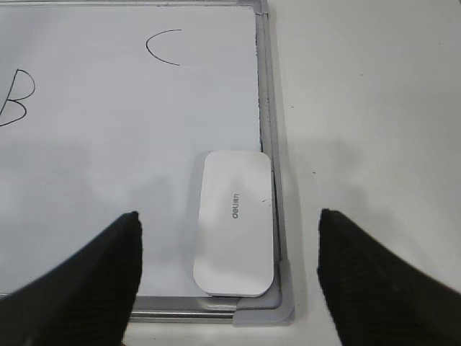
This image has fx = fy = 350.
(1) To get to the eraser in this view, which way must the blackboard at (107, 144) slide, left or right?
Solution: right
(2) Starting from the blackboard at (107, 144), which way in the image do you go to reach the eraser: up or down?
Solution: down
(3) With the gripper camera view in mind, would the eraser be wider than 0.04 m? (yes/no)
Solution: yes
